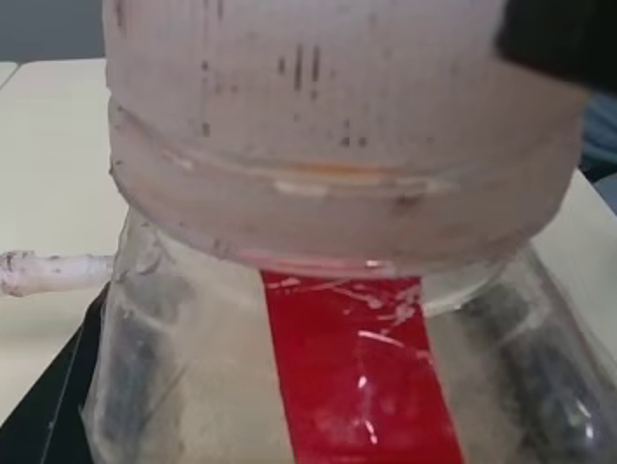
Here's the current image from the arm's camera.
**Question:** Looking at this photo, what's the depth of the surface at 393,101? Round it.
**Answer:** 6 centimetres.

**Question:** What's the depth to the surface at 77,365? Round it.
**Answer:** 7 centimetres.

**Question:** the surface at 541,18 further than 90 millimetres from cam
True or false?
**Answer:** False.

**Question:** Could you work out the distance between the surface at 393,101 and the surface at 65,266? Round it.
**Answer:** 23 centimetres.

